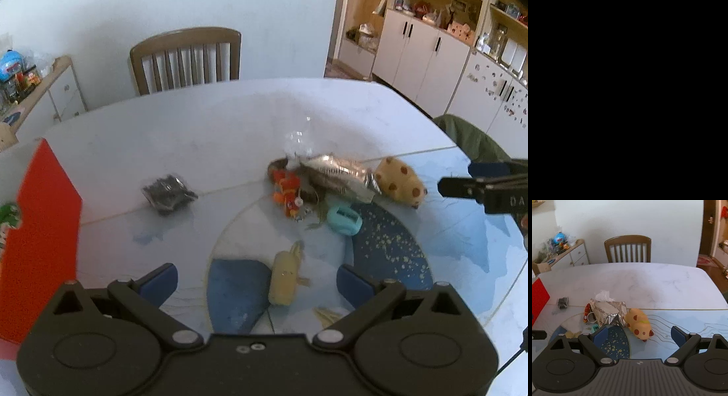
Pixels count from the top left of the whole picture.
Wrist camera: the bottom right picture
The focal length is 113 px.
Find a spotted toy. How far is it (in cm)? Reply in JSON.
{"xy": [639, 323], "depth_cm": 22.0}
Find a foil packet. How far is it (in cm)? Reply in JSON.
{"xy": [607, 312], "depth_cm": 24.4}
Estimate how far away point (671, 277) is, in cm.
40.6
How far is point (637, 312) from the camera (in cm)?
23.5
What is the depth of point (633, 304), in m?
0.317
